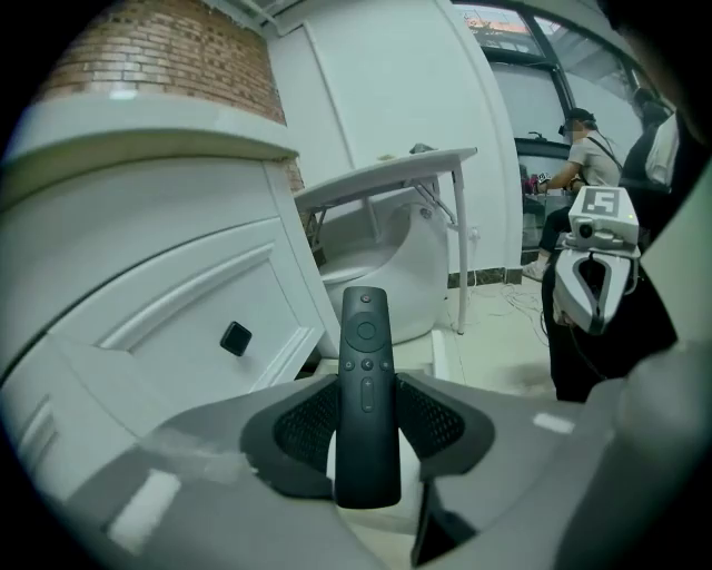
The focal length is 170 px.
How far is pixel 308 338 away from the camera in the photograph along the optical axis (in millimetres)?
263

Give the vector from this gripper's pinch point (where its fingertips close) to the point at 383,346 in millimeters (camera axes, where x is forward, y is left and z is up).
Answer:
(3, -9, 12)

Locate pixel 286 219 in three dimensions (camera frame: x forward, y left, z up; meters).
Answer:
(0.237, 0.111, 0.104)

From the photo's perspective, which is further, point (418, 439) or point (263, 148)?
point (263, 148)

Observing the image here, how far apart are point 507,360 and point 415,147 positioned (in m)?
0.86

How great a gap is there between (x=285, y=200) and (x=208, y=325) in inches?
8.09

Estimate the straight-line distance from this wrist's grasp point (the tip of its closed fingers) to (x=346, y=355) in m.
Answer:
0.02

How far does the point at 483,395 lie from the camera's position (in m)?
0.06

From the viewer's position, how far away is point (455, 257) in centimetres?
96.7

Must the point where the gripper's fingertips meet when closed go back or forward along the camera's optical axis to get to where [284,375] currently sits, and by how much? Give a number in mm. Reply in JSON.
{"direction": "forward", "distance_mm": 93}

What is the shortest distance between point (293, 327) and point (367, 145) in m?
1.12

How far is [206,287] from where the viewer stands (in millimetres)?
124

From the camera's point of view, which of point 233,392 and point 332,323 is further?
point 332,323

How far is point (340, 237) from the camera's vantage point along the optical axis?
42.77 inches

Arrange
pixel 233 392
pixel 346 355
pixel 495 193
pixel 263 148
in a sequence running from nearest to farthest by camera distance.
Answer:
pixel 346 355 → pixel 233 392 → pixel 263 148 → pixel 495 193

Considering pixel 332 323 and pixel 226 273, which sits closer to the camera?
pixel 226 273

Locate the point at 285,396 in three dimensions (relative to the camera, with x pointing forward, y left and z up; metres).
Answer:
(0.071, 0.036, -0.054)

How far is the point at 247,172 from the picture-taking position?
0.17 meters

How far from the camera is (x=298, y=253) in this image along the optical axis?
26.5 centimetres

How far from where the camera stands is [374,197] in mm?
937

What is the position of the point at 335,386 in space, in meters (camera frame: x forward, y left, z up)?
(0.101, 0.015, -0.066)

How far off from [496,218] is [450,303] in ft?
1.96

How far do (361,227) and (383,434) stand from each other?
3.489ft

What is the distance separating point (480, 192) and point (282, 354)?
3.880ft

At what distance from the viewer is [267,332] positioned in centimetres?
19.3

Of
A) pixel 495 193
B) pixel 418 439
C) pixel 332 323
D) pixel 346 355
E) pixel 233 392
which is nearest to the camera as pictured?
pixel 418 439

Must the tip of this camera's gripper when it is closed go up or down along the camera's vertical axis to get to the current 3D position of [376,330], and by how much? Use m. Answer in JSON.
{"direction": "up", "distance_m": 0.023}
